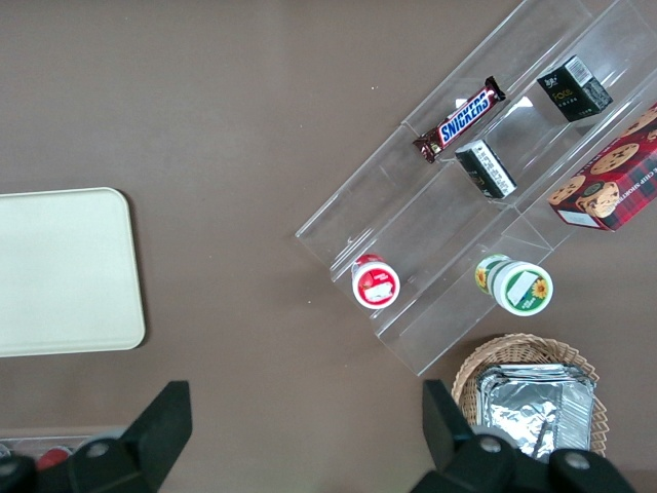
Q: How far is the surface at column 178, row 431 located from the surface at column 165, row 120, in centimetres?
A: 56.6 centimetres
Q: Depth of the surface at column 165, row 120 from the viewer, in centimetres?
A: 60.2 centimetres
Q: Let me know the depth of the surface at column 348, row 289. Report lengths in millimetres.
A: 622 millimetres
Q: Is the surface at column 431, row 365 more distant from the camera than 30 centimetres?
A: Yes
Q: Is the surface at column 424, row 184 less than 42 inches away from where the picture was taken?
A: Yes
